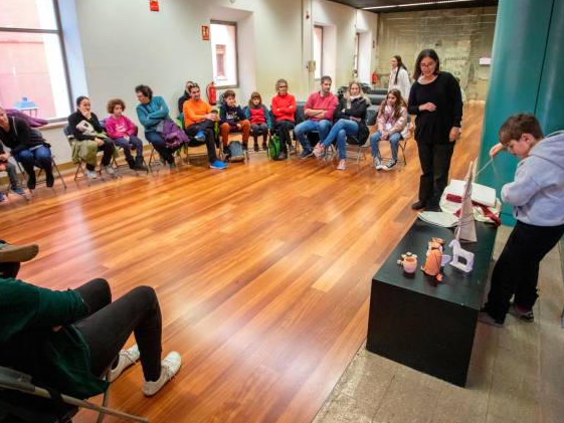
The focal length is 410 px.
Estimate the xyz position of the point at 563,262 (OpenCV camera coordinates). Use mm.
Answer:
(2101, 384, 3096)

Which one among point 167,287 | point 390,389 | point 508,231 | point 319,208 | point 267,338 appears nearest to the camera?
point 390,389

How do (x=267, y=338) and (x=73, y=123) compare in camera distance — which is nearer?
(x=267, y=338)

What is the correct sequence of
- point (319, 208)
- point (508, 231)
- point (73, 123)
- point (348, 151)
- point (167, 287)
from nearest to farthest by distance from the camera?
point (167, 287)
point (508, 231)
point (319, 208)
point (73, 123)
point (348, 151)

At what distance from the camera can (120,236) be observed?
3.86 metres

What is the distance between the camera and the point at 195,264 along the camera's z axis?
3299 millimetres

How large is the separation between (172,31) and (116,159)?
105 inches

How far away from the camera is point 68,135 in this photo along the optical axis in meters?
5.53

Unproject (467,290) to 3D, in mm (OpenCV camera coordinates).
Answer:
(906, 388, 2015)

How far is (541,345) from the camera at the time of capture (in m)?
2.31

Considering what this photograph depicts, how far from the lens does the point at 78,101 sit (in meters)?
5.52

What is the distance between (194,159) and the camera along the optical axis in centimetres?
689

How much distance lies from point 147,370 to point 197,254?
1582 mm

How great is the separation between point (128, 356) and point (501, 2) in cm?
405

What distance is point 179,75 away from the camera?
25.4 ft

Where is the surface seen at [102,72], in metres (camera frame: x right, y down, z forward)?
(-2.83, -2.18, 6.43)

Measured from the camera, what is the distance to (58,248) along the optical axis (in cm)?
361

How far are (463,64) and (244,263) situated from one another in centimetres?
1594

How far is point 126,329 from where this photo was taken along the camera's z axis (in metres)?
1.62

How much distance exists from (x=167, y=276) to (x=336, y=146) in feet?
14.2

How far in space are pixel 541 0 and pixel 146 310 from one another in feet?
12.1

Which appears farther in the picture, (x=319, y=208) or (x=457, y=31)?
(x=457, y=31)
